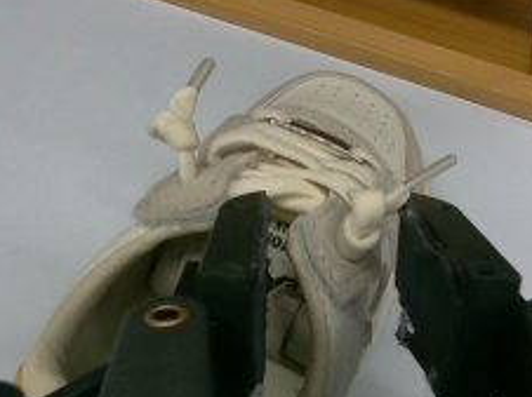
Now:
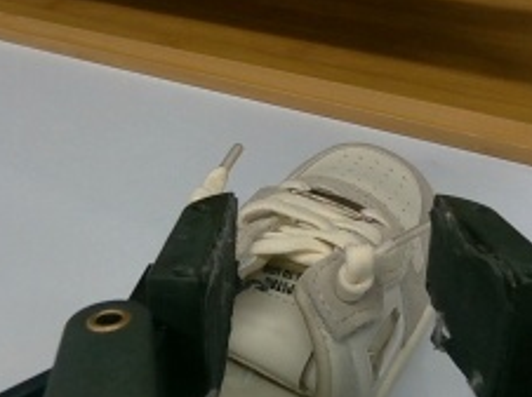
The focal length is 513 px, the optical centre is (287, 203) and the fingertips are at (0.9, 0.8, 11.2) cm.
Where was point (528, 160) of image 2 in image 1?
[502, 107]
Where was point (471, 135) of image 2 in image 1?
[446, 74]
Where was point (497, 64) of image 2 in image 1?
[472, 1]
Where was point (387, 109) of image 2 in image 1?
[358, 38]
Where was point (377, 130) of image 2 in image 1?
[346, 61]
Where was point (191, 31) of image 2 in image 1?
out of view
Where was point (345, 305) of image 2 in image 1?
[347, 263]
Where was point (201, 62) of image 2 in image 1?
out of view
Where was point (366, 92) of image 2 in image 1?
[336, 17]
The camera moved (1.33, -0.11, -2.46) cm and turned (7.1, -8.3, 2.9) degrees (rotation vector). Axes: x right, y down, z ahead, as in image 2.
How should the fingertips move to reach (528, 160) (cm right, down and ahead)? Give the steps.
Match in image 1: (502, 107)
Lens distortion: small
Corrected for the turn = (502, 107) rotated by (-7.1, 8.3, -2.9) degrees = (587, 154)
Parallax in x = 587 − 528 = 59 px
Pixels from centre = 587 − 287 = 300 px
Depth = (focal length × move right − pixels from centre × move ahead) / parallax = (513 × 1.33 − 300 × (-2.46)) / 59 = (682.29 − (-738)) / 59 = 1420.29 / 59 = 24.1 cm
Right of the camera = (x − centre x) × depth / focal length = (528 − 287) × 24.1 / 513 = 11.3 cm
Down from the camera = (y − centre y) × depth / focal length = (160 − 203) × 24.1 / 513 = -2.0 cm
Offset = (right, down, depth) − fingertips = (11.3, -2.0, 24.1) − (0.9, 0.8, 11.2) = (10.4, -2.8, 12.9) cm
Would the fingertips close on that exact spot? no
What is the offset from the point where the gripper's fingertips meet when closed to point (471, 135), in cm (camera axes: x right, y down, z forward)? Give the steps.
Match in image 1: (446, 74)
Lens distortion: small
Corrected for the turn = (446, 74) rotated by (-7.1, 8.3, -2.9) degrees = (521, 125)
Parallax in x = 521 − 471 = 50 px
Pixels from centre = 521 − 287 = 234 px
Depth = (focal length × move right − pixels from centre × move ahead) / parallax = (513 × 1.33 − 234 × (-2.46)) / 50 = (682.29 − (-575.64)) / 50 = 1257.93 / 50 = 25.2 cm
Right of the camera = (x − centre x) × depth / focal length = (471 − 287) × 25.2 / 513 = 9.0 cm
Down from the camera = (y − centre y) × depth / focal length = (135 − 203) × 25.2 / 513 = -3.3 cm
Offset = (right, down, depth) − fingertips = (9.0, -3.3, 25.2) − (0.9, 0.8, 11.2) = (8.1, -4.1, 14.0) cm
Would the fingertips close on that exact spot? no
